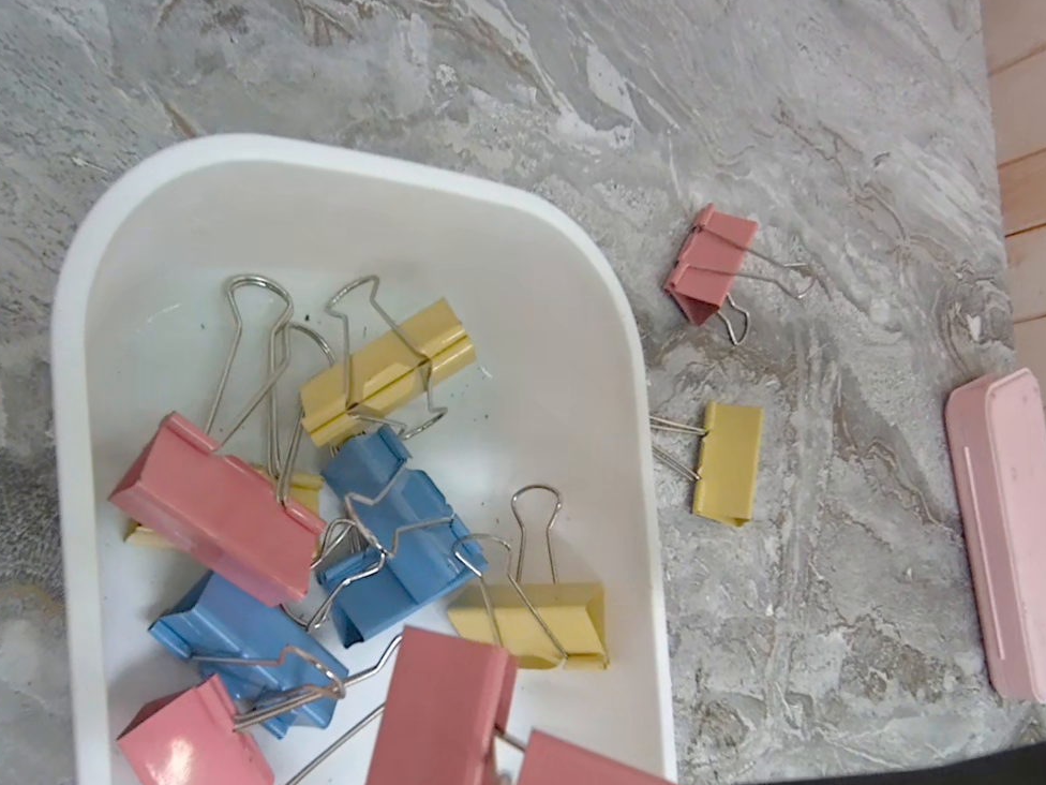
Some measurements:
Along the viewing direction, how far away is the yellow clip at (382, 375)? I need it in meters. ~0.205 meters
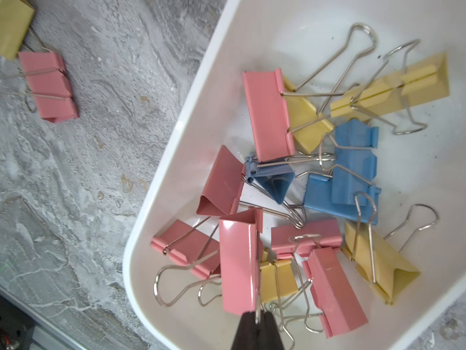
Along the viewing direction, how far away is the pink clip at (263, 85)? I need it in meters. ~0.132 meters
